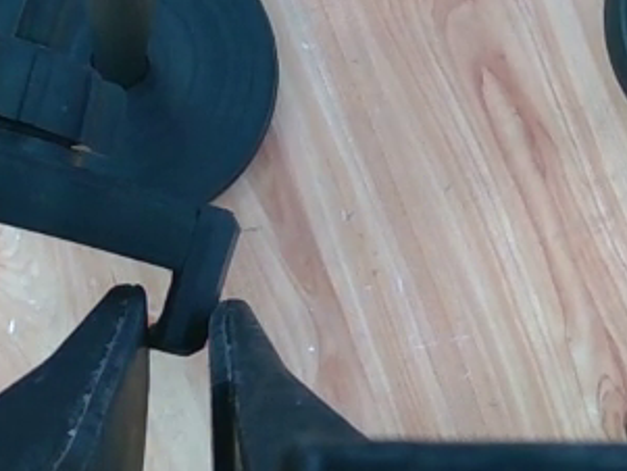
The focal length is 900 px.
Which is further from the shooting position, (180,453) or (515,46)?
(515,46)

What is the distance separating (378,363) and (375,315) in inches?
0.69

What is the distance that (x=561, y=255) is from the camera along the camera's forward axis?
35.1 cm

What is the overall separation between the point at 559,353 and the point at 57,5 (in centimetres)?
26.4

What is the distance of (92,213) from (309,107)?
0.21 m

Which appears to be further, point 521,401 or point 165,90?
point 521,401

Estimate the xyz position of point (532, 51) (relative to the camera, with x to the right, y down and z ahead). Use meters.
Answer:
(0.083, -0.071, 0.352)

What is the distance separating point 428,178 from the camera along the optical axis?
1.117 ft

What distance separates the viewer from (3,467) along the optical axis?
0.245 ft

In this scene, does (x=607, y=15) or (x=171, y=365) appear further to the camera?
(x=607, y=15)

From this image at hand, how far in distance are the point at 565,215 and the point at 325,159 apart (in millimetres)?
95

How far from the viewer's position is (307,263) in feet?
1.08

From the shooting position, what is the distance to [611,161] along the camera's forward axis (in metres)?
0.36

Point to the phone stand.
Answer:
(140,63)

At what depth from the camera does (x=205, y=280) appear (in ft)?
0.43

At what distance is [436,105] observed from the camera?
0.34 meters

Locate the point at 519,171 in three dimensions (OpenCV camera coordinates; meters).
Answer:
(0.077, -0.024, 0.349)

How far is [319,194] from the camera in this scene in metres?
0.33
